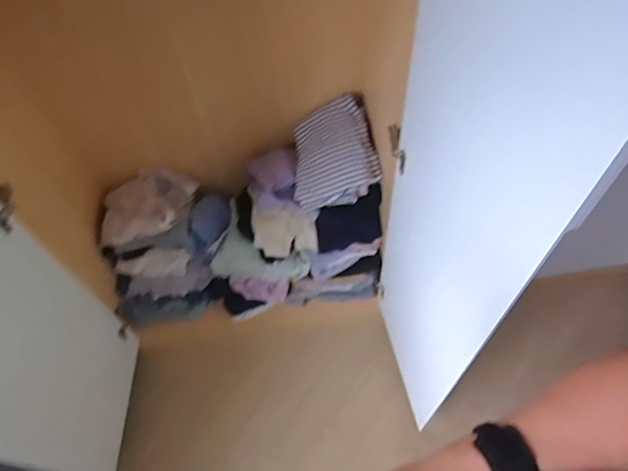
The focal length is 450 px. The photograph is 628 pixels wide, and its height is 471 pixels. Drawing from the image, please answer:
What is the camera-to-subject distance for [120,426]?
1275 millimetres

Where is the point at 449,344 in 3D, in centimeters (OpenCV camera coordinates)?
(36.1, 29.2, 119.1)

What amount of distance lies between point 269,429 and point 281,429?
39 mm

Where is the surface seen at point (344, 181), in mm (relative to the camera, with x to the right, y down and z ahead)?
(84, -148, 1223)

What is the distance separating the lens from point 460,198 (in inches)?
36.40

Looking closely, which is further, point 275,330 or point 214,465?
point 275,330

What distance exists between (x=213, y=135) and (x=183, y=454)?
97.4 cm

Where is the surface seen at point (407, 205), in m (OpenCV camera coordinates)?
(0.217, -0.070, 1.038)

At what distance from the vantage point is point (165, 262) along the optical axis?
1.390 m

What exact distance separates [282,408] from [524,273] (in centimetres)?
87.3

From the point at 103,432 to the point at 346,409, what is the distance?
0.714 metres

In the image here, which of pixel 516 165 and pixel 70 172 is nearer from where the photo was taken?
pixel 516 165

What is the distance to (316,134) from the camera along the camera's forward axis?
1314mm

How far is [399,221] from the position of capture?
1.107 meters

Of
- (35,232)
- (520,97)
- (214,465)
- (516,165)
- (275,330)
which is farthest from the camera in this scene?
(275,330)

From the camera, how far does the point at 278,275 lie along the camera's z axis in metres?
1.391

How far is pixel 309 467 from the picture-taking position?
1.365 metres

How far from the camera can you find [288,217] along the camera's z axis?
4.334ft

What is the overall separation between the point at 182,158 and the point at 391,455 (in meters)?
1.122

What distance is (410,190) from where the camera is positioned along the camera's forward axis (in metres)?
0.995

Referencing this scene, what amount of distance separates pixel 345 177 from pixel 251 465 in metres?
0.912

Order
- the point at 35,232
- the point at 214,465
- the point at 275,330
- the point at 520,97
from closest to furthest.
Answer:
the point at 520,97, the point at 35,232, the point at 214,465, the point at 275,330

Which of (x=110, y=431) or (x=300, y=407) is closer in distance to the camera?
(x=110, y=431)
